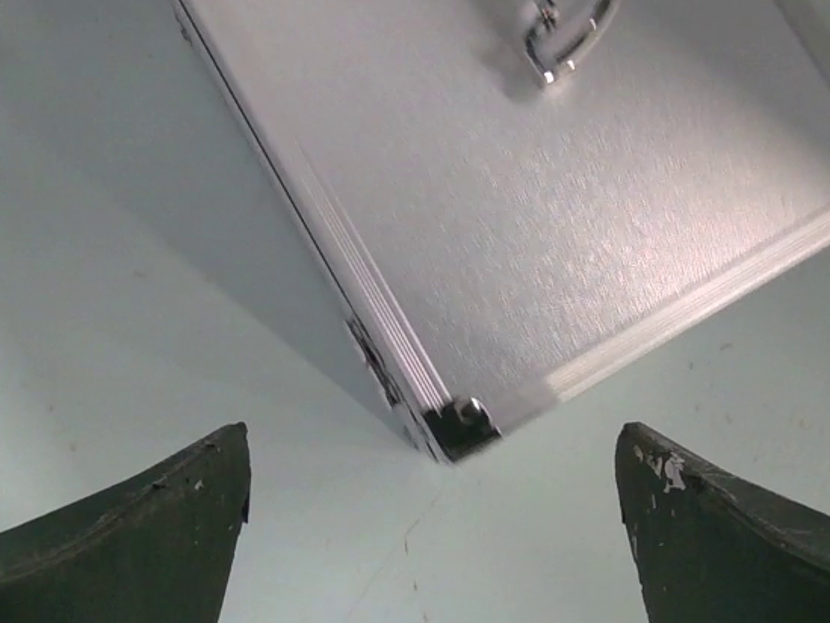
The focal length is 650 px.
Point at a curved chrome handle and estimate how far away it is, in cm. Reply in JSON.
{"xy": [558, 41], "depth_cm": 17.7}
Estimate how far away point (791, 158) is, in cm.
18.1
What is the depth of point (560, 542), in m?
0.318
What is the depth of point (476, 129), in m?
0.174
